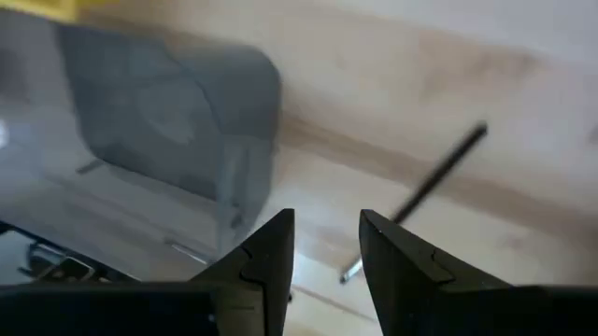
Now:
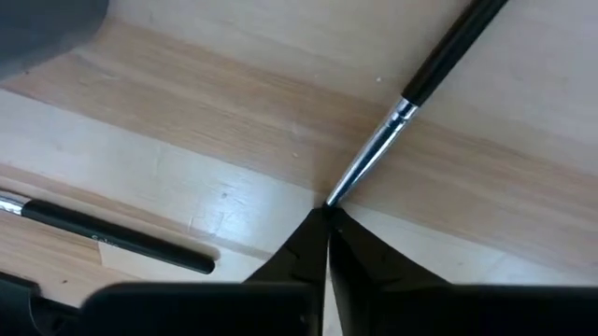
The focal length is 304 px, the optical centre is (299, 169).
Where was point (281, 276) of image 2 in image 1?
on the gripper
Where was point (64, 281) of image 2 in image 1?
hidden
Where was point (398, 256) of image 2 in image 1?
on the gripper
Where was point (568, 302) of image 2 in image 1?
on the gripper
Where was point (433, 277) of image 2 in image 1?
on the gripper
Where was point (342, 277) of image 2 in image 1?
on the gripper
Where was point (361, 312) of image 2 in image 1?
on the gripper
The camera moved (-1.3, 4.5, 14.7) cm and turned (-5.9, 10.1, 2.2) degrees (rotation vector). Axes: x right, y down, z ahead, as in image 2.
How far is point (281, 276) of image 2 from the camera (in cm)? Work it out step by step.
In image 1: it moves with the camera, so can't triangulate
Estimated depth: about 6.1 cm
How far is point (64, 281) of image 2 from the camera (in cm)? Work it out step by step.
In image 1: hidden, so can't triangulate
Estimated depth: about 16.0 cm
